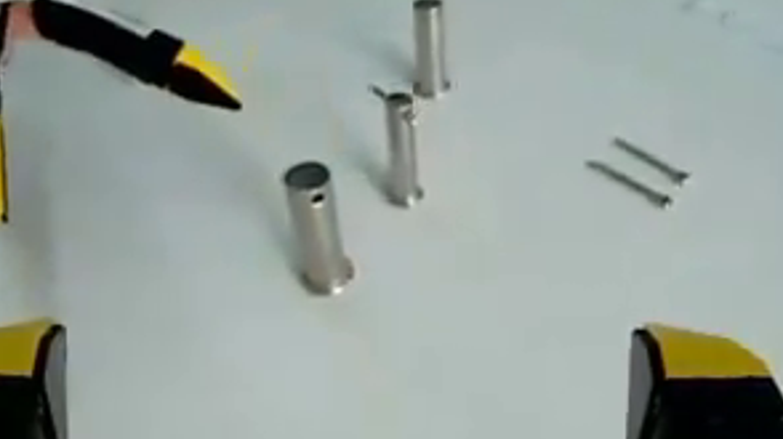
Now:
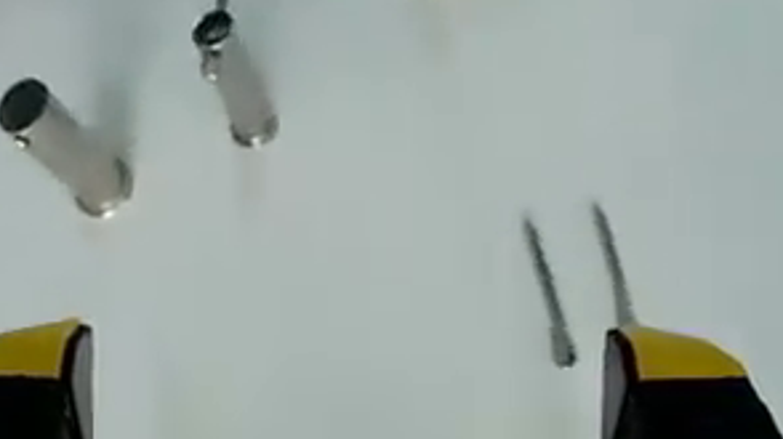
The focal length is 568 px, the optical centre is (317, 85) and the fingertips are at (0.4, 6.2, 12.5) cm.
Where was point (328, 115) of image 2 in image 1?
[446, 173]
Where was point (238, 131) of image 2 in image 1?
[397, 198]
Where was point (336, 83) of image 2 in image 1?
[436, 157]
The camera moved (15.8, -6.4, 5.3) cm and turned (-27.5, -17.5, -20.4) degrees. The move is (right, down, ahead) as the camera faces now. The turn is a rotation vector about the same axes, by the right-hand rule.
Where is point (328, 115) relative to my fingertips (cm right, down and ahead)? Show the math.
In image 1: (446, 173)
Lens distortion: small
With the camera's turn undone = (446, 173) rotated by (27.5, 17.5, 20.4) degrees = (660, -27)
Shift in x = 660 - 328 = 332 px
Pixels from centre = 660 - 317 = 343 px
Depth = (focal length × move right - pixels from centre × move ahead) / shift = (568 × 15.8 - 343 × 5.3) / 332 = (8974.4 - 1817.9) / 332 = 7156.5 / 332 = 21.6 cm
Right of the camera = (x - centre x) × depth / focal length = (328 - 317) × 21.6 / 568 = 0.4 cm
Down from the camera = (y - centre y) × depth / focal length = (115 - 85) × 21.6 / 568 = 1.1 cm
Offset = (right, down, depth) - fingertips = (0.4, 1.1, 21.6) - (0.4, 6.2, 12.5) = (0.0, -5.1, 9.1) cm
Would closing now pinch that exact spot? no
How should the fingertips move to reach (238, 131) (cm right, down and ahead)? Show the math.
In image 1: (397, 198)
Lens distortion: small
With the camera's turn undone = (397, 198) rotated by (27.5, 17.5, 20.4) degrees = (590, -21)
Shift in x = 590 - 238 = 352 px
Pixels from centre = 590 - 317 = 273 px
Depth = (focal length × move right - pixels from centre × move ahead) / shift = (568 × 15.8 - 273 × 5.3) / 352 = (8974.4 - 1446.9) / 352 = 7527.5 / 352 = 21.4 cm
Right of the camera = (x - centre x) × depth / focal length = (238 - 317) × 21.4 / 568 = -3.0 cm
Down from the camera = (y - centre y) × depth / focal length = (131 - 85) × 21.4 / 568 = 1.7 cm
Offset = (right, down, depth) - fingertips = (-3.0, 1.7, 21.4) - (0.4, 6.2, 12.5) = (-3.4, -4.5, 8.9) cm
Would closing now pinch that exact spot? no
